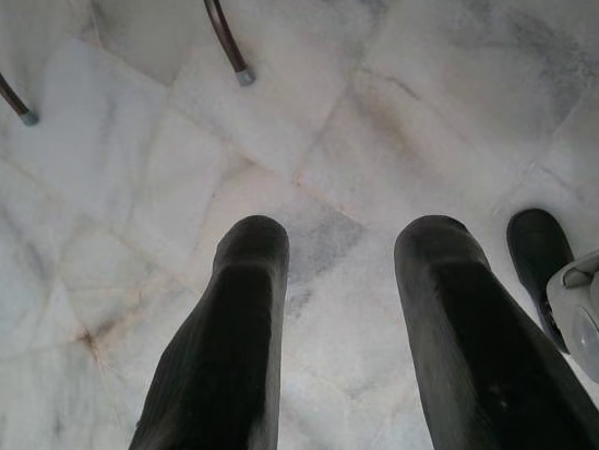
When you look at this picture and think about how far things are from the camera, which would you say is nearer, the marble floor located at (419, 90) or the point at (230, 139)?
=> the marble floor located at (419, 90)
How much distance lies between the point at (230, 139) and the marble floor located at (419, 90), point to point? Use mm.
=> 292 millimetres
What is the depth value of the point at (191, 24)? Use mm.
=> 712 millimetres
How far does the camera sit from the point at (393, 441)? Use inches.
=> 26.1 inches
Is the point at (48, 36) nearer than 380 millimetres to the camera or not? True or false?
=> false
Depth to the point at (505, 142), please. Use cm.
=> 57.9 centimetres
